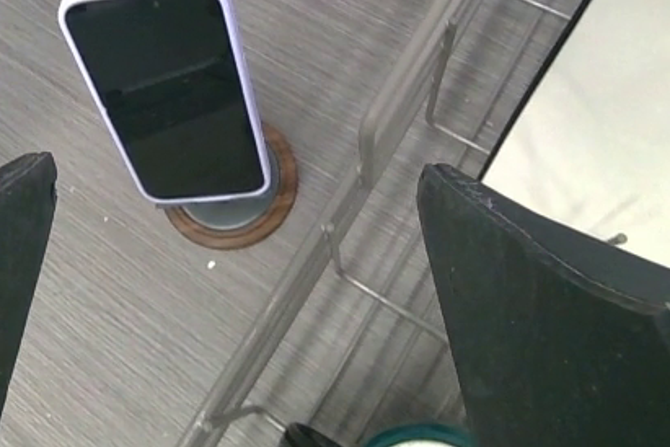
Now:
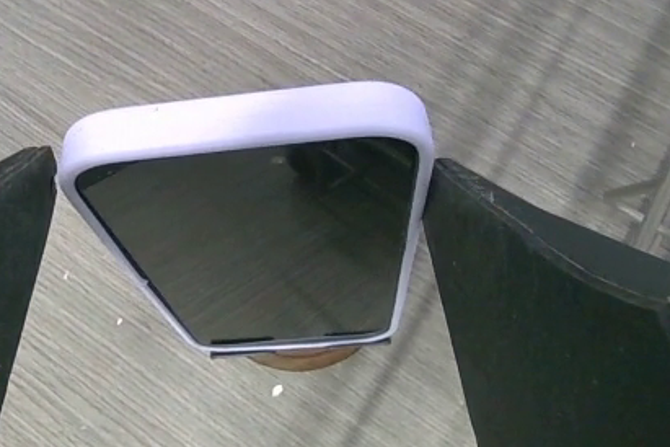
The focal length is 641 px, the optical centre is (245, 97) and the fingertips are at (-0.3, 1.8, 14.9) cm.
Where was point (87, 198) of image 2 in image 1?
[70, 33]
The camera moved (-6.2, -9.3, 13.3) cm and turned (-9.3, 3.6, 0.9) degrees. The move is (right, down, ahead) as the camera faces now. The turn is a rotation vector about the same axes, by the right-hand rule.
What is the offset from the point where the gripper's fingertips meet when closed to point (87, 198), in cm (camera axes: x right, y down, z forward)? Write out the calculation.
In image 1: (70, 33)
Lens distortion: small
Corrected for the turn = (70, 33) rotated by (9.3, -3.6, -0.9) degrees = (18, -74)
Shift in y = -74 - 198 = -272 px
Pixels from centre = -74 - 97 = -171 px
Depth = (focal length * move down - pixels from centre * move ahead) / shift = (641 * (-9.3) - (-171) * 13.3) / (-272) = (-5961.3 - (-2274.3)) / (-272) = -3687 / (-272) = 13.6 cm
Right of the camera = (x - centre x) * depth / focal length = (87 - 245) * 13.6 / 641 = -3.4 cm
Down from the camera = (y - centre y) * depth / focal length = (198 - 97) * 13.6 / 641 = 2.1 cm
From the fingertips = (right, down, depth) - fingertips = (-3.4, 2.1, 13.6) - (-0.3, 1.8, 14.9) = (-3.1, 0.3, -1.3) cm
If I closed now, would that point be between the fingertips? maybe
